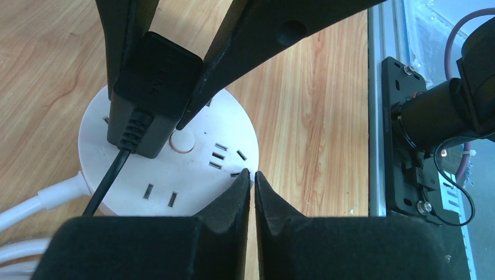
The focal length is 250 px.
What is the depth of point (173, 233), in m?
0.034
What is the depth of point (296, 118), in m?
0.229
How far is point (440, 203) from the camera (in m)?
0.260
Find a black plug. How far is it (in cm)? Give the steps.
Position in the image: (155, 83)
Endpoints: (117, 80), (182, 112)
Size in the image = √((182 - 117)² + (112 - 80)²) = 72 px
Actual size ≈ 2.5 cm
Depth = focal length · actual size / size in the image = 250 · 2.5 / 72 = 8.7 cm
